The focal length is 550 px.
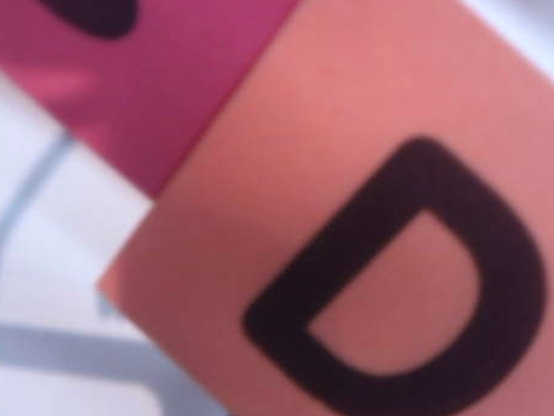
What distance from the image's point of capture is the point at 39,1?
62mm

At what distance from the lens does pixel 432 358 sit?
6.0 centimetres

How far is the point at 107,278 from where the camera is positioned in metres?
0.068

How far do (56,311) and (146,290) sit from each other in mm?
76

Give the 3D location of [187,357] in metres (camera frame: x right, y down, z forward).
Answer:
(-0.011, 0.018, 0.068)

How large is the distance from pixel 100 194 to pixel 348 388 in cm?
8.0

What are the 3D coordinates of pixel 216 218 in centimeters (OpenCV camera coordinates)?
(-0.7, 0.1, 6.3)

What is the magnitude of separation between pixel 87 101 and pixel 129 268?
0.020 m

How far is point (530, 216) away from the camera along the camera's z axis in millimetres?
54

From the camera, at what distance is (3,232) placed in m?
0.131

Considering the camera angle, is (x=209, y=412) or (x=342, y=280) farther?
(x=209, y=412)

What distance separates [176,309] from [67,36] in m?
0.033

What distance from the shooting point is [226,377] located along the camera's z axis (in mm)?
67

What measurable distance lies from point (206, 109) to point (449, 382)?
4.0 cm

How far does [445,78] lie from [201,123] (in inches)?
1.03

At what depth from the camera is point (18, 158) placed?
12.6 centimetres

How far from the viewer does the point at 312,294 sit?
2.42 inches

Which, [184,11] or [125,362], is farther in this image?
[125,362]

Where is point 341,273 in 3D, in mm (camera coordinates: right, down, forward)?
(7, 7, 60)

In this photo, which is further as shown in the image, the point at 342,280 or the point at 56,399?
the point at 56,399

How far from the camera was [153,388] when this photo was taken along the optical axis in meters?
0.131
